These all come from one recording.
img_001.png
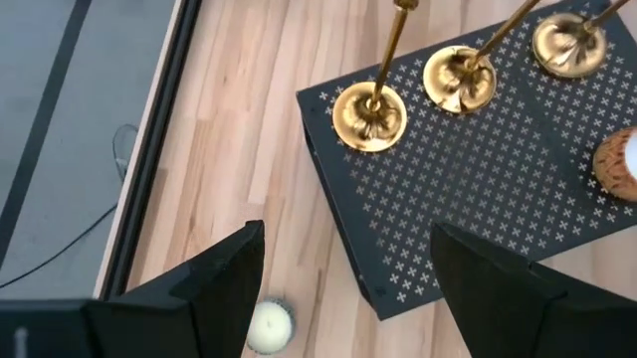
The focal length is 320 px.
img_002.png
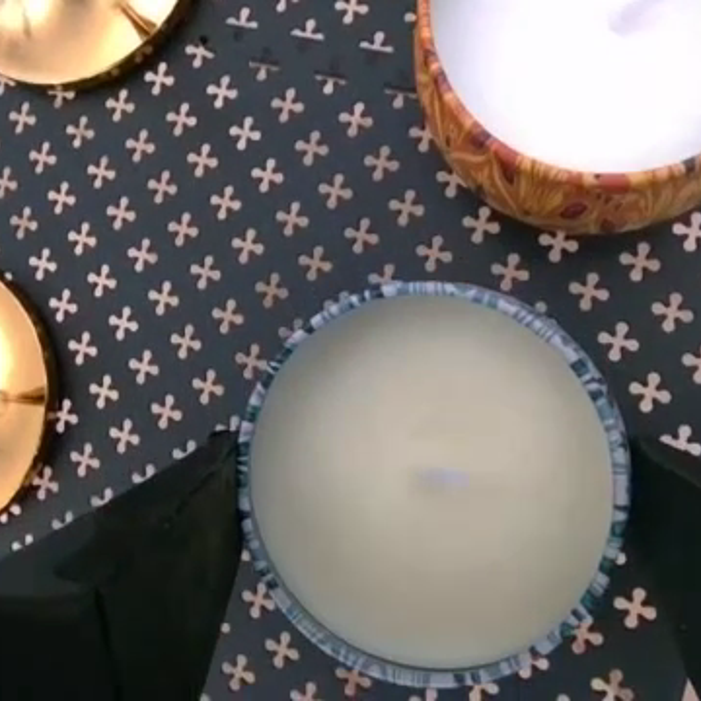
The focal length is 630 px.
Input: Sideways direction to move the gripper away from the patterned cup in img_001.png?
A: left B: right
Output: A
